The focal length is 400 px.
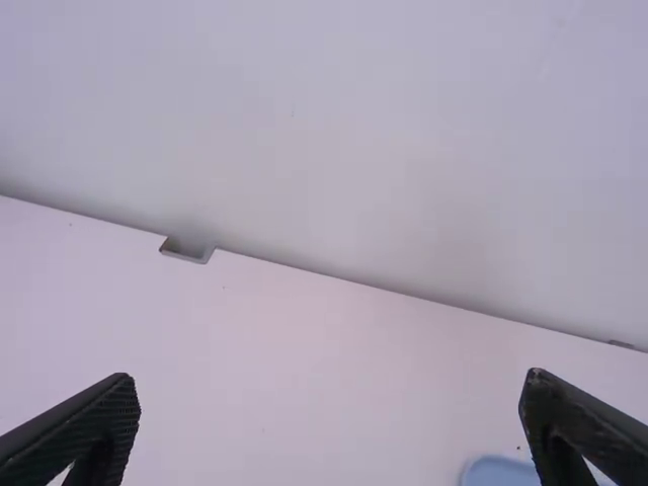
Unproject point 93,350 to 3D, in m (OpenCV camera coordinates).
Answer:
(-0.233, 0.104, 0.397)

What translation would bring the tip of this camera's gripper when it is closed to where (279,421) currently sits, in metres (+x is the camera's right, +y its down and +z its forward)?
(-0.044, 0.130, 0.280)

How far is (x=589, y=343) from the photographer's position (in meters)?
0.496

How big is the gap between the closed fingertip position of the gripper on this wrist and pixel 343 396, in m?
0.328

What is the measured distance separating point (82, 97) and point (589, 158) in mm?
523

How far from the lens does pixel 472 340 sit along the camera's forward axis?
1.554 ft

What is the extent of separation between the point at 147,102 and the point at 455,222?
35.8cm

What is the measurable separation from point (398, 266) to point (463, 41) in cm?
26.7

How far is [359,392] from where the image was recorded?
1.334ft

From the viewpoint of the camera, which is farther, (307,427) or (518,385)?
(518,385)

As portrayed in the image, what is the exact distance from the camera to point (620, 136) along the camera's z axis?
34.4 cm

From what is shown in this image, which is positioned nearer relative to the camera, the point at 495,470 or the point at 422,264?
the point at 495,470

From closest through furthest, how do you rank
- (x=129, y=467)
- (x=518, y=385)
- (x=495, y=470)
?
1. (x=129, y=467)
2. (x=495, y=470)
3. (x=518, y=385)

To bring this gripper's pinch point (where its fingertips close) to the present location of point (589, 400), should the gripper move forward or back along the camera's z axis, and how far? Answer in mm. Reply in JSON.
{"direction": "back", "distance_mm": 21}

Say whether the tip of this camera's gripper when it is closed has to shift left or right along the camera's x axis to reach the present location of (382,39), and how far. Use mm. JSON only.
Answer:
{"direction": "right", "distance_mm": 47}

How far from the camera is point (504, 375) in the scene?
445 mm

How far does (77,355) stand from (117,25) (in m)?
0.321

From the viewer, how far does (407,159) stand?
0.402 metres

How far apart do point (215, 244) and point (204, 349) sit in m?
0.174

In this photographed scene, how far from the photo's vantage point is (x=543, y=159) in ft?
1.224

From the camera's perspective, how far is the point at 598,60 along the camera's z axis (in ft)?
1.015

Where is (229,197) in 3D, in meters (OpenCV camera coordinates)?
(-0.117, -0.061, 0.486)

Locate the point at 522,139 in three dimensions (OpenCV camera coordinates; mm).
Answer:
(182, -100, 364)

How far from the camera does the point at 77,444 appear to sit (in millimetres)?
73

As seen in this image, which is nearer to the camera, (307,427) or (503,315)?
(307,427)

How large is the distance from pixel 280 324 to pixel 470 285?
241mm

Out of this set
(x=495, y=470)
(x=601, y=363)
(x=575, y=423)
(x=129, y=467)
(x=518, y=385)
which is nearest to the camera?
(x=575, y=423)
